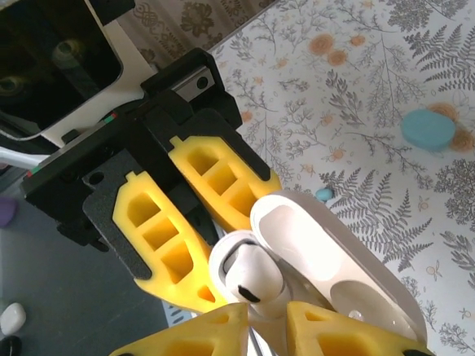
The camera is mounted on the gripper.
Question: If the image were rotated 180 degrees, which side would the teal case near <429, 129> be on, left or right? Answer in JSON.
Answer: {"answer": "left"}

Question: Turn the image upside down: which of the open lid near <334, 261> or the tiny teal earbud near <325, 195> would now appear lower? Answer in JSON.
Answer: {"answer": "the tiny teal earbud"}

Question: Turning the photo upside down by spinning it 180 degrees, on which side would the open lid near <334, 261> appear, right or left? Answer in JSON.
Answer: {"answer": "left"}

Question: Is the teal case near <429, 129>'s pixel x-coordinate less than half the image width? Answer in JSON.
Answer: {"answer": "no"}

